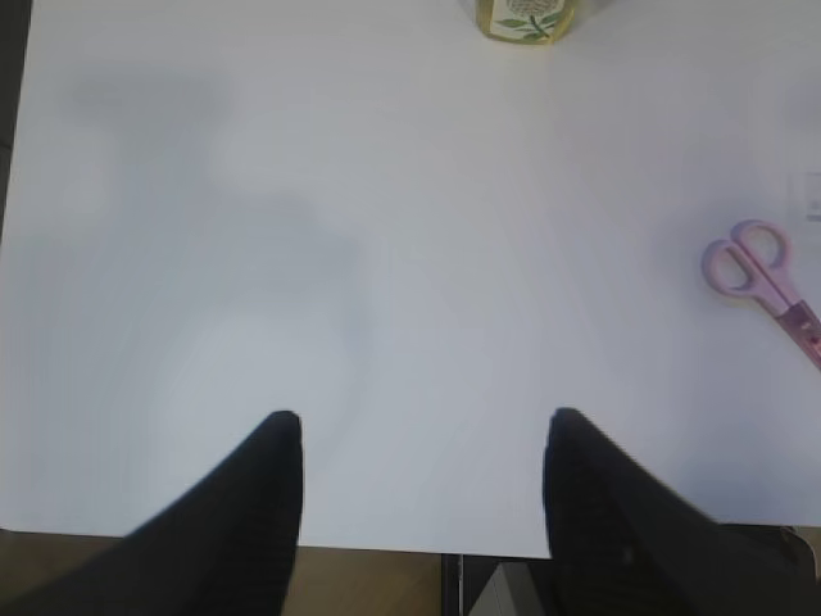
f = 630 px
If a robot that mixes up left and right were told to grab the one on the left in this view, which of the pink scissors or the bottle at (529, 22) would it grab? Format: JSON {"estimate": "the pink scissors"}
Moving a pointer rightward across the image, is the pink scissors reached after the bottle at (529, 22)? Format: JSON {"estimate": "yes"}
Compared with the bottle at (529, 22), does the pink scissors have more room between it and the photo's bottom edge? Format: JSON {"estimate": "no"}
